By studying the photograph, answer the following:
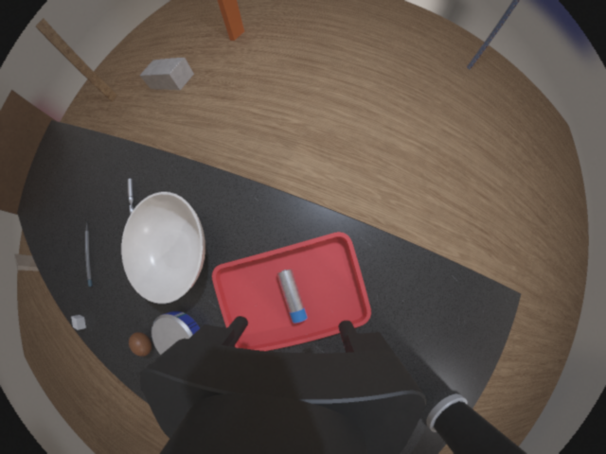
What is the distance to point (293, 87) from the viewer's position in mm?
1345

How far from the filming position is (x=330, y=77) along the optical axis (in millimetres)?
1361

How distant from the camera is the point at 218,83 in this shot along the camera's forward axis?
1377 millimetres

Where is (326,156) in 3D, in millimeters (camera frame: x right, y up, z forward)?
(142, 432, 1248)

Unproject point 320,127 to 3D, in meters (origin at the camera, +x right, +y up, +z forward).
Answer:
(0.114, 0.653, 1.282)

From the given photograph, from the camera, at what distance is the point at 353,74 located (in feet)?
4.488

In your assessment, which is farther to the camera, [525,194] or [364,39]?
[364,39]

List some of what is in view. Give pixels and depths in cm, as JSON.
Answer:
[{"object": "pen", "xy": [88, 256], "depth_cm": 28.8}, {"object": "bowl", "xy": [163, 247], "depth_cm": 29.2}, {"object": "can", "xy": [172, 329], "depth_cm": 24.2}, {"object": "ball", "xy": [140, 343], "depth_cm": 23.7}, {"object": "battery", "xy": [292, 295], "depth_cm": 26.0}, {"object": "tray", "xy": [315, 285], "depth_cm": 28.2}]

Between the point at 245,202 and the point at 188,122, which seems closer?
the point at 245,202

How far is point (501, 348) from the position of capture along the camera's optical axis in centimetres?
25.2

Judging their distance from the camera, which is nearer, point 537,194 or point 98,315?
point 98,315

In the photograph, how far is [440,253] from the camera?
1.144 m

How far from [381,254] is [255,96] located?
1529mm

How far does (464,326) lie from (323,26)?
256.9 centimetres

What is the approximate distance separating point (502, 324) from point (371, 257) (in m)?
0.343

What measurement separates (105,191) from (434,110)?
1.998 meters

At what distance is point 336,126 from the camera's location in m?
1.283

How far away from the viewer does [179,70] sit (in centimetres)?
123.6
